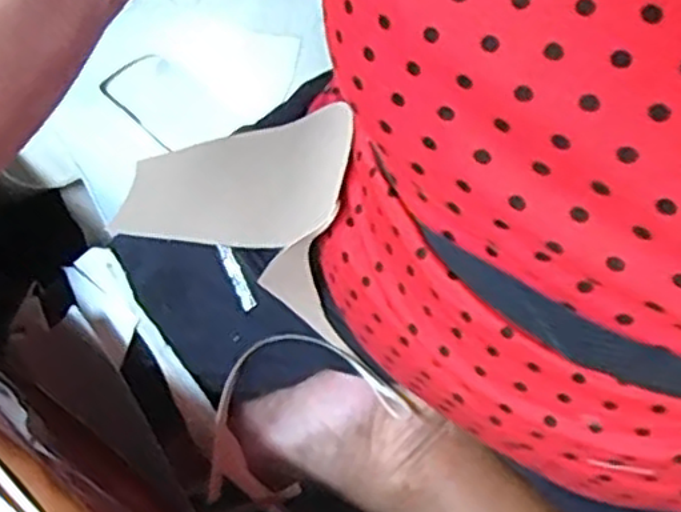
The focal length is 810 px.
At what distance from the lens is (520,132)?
230 mm

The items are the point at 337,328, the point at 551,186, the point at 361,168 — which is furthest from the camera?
the point at 337,328

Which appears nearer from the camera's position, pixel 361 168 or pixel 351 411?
pixel 361 168

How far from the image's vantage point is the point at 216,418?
1.431 ft

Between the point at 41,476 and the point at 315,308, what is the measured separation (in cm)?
16.9

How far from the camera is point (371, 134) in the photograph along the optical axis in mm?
270

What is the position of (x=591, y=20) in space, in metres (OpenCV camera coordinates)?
(0.063, -0.060, 0.210)

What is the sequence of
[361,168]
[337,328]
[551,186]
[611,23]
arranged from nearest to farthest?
[611,23]
[551,186]
[361,168]
[337,328]

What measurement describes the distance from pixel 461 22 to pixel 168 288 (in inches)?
10.98

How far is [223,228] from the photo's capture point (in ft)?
1.42

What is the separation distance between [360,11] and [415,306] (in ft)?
0.47

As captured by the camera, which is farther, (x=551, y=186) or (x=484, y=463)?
(x=484, y=463)

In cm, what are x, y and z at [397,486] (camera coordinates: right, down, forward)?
(2.8, 11.9, 44.4)

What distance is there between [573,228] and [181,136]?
533 millimetres

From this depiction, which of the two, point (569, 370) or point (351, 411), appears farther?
point (351, 411)

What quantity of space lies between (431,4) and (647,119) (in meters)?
0.06

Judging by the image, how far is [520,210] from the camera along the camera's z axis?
24.4 cm

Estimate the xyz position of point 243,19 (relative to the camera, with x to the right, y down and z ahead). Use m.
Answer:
(-0.089, -0.218, 0.725)

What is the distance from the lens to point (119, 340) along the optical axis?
0.45 metres

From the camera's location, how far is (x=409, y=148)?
257mm

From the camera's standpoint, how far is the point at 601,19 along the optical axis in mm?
208

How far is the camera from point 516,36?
0.22 metres

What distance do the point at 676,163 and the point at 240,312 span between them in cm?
27.1
